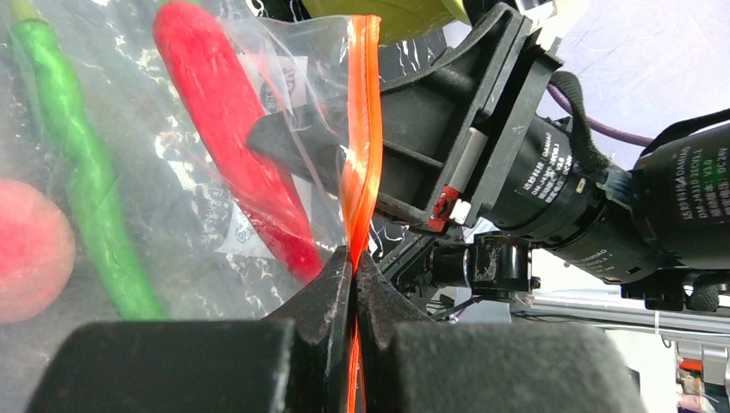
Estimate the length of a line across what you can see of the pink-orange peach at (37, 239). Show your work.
True size ≈ 7.3 cm
Edge pixels: (37, 190), (37, 313)
Apparent size = 313 - 190 = 123 px
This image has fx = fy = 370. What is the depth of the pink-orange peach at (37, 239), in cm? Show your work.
Depth = focal length · true size / apparent size = 370 · 7.3 / 123 = 22.0 cm
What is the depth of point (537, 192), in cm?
16.9
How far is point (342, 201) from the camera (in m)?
0.137
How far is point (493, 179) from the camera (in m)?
0.151
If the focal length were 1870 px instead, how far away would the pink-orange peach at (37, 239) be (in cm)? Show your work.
Depth = focal length · true size / apparent size = 1870 · 7.3 / 123 = 111.0 cm
